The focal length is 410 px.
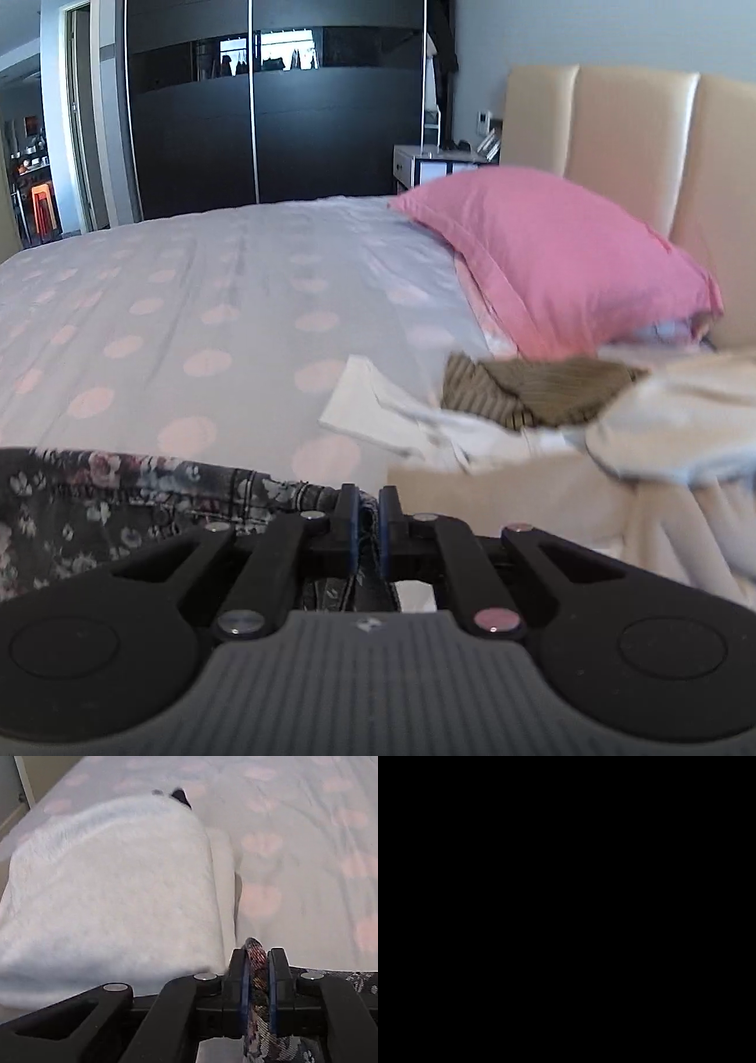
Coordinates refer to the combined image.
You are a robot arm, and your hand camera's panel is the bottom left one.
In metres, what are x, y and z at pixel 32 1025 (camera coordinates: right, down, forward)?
(-0.035, 0.026, 0.084)

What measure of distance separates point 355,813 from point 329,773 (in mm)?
191

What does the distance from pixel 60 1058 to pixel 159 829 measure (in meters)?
0.461

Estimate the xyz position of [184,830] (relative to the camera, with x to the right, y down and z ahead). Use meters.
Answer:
(-0.007, -0.101, 0.521)

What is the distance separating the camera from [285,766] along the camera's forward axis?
912 mm

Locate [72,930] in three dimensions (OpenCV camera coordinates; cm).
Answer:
(-10.8, 2.0, 37.3)

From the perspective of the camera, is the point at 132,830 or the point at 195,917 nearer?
the point at 195,917

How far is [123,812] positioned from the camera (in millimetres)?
532

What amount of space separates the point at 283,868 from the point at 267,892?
67 millimetres

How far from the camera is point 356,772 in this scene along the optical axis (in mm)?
839

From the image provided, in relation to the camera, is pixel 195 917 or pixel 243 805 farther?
pixel 243 805

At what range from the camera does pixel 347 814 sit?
2.323ft

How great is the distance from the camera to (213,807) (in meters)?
0.804

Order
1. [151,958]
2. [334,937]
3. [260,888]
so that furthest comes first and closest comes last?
1. [260,888]
2. [334,937]
3. [151,958]

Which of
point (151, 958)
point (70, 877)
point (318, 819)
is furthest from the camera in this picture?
point (318, 819)

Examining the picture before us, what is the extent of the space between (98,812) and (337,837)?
1.288 ft

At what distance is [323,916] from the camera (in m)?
0.525

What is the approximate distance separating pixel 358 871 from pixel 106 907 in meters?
0.386

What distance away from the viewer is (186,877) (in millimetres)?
451

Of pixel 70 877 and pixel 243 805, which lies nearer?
pixel 70 877

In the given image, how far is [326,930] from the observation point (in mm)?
506

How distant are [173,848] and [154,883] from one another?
71 mm

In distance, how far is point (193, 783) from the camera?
2.978 ft
